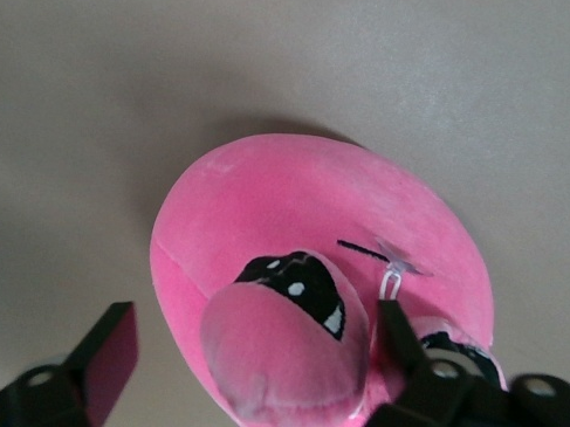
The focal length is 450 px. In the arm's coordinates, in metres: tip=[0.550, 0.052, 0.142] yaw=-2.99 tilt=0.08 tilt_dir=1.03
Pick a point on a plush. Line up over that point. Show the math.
Plush: at (285, 233)
Going straight down, the gripper lands at: (266, 261)
Offset right in the picture ≈ 0.009 m
Offset up in the picture ≈ 0.011 m
Picture right, in the arm's axes = (cos(yaw), sin(yaw)) = (cos(-2.99), sin(-2.99)) = (-0.989, -0.151)
Picture up, in the arm's axes = (-sin(yaw), cos(yaw)) = (0.151, -0.989)
Move = offset right · picture right + offset up · picture up = 0.009 · (-0.989, -0.151) + 0.011 · (0.151, -0.989) = (-0.007, -0.012) m
New position = tip + move = (0.550, 0.052) + (-0.007, -0.012) = (0.543, 0.040) m
Length of the move = √((-0.007)² + (-0.012)²) = 0.014 m
Lined up before the move (within 0.02 m)? 0.014 < 0.02, so yes
